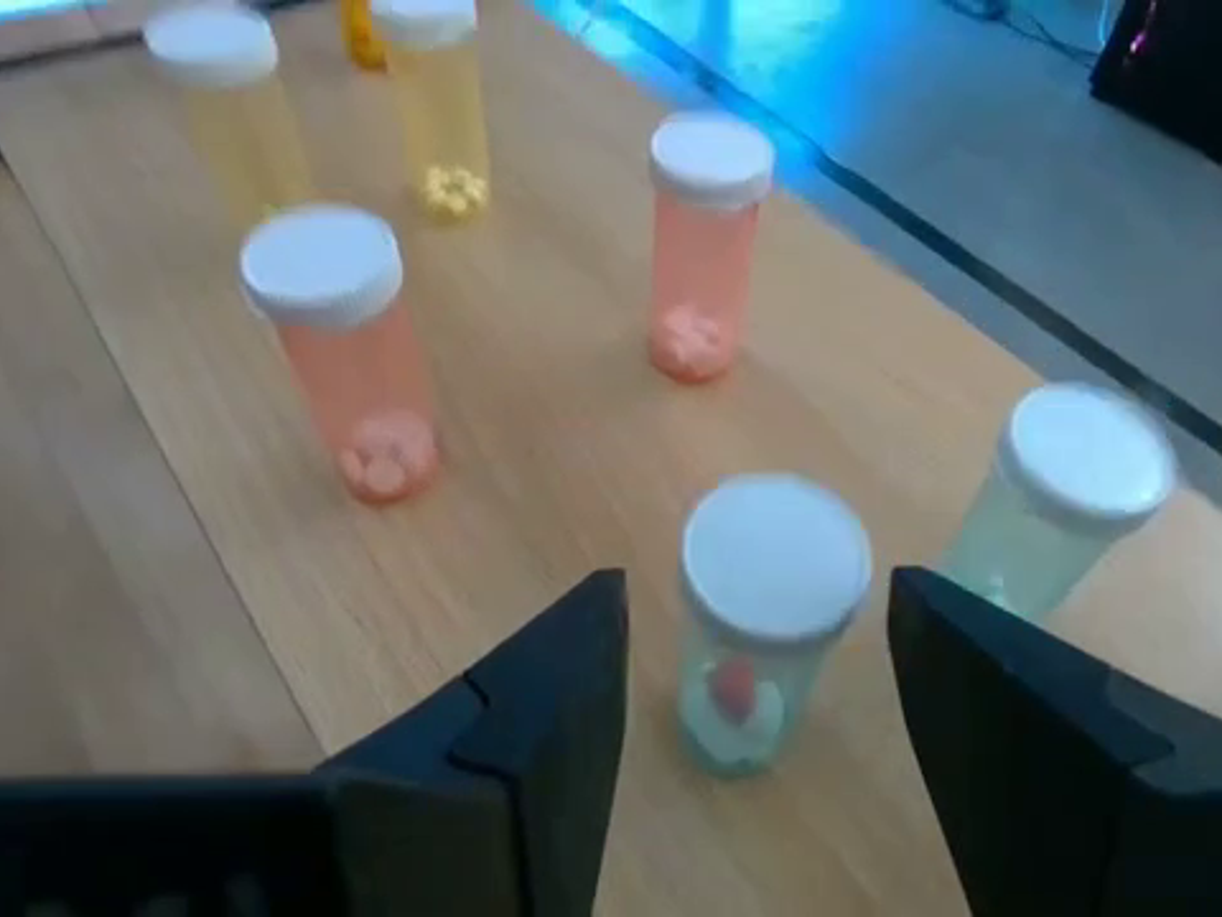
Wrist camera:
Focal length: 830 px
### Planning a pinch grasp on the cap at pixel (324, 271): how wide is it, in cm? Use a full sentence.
A gripper closing on the cap at pixel (324, 271) needs an opening of about 2.6 cm.

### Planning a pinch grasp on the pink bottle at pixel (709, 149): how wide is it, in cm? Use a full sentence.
A gripper closing on the pink bottle at pixel (709, 149) needs an opening of about 2.3 cm.

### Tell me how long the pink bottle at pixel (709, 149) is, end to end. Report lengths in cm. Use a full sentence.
The true length of the pink bottle at pixel (709, 149), not its pixel size, is 6.4 cm.

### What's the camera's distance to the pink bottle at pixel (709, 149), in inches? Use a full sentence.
The pink bottle at pixel (709, 149) has a depth from the camera of 6.8 in.

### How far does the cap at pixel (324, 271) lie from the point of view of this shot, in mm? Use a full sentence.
The cap at pixel (324, 271) has a depth from the camera of 140 mm.

